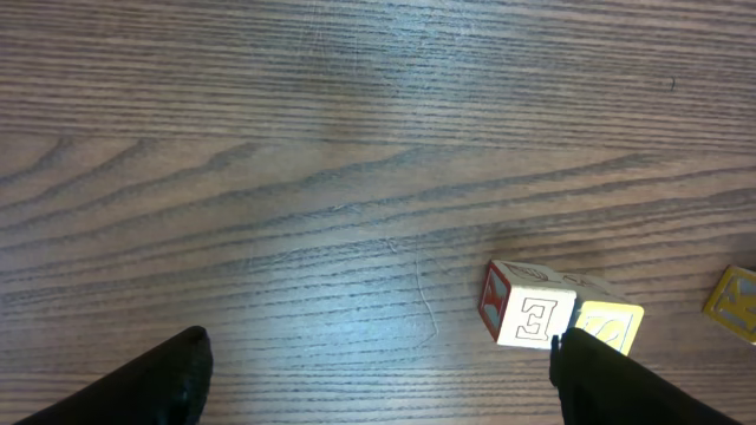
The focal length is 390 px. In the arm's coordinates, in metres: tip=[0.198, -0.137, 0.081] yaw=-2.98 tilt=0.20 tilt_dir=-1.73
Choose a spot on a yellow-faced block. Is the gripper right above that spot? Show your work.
Yellow-faced block: pixel (607, 319)
Spot straight below the gripper: (365, 232)
Offset right in the image ~ 0.108 m
Offset up in the image ~ -0.032 m
Image right, in the arm's axes = (cos(yaw), sin(yaw)) = (cos(-2.98), sin(-2.98)) = (-0.987, -0.161)
Image up, in the arm's axes = (-sin(yaw), cos(yaw)) = (0.161, -0.987)
Move = offset right * image right + offset up * image up = 0.108 * (-0.987, -0.161) + (-0.032) * (0.161, -0.987) = (-0.112, 0.014) m
Goal = tip + move = (0.198, -0.137) + (-0.112, 0.014) = (0.086, -0.123) m
Length of the move = sqrt((-0.112)**2 + 0.014**2) = 0.113 m
Lined up (within 0.02 m)? 0.113 >= 0.02, so no
